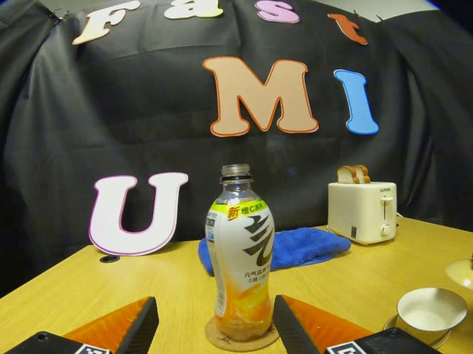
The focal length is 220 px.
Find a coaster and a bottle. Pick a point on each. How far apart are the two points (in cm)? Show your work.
Coaster: pixel (244, 346), depth ≈ 18.9 cm
Bottle: pixel (241, 255), depth ≈ 17.6 cm
Difference across the image ≈ 12.3 cm
Depth difference = 18.9 - 17.6 = 1.3 cm
Distance = √(difference across the image² + depth difference²) = √(12.3² + 1.3²) = 12.4 cm
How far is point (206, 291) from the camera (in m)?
0.347
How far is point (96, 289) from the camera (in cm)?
34.2
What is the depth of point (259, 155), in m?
0.687
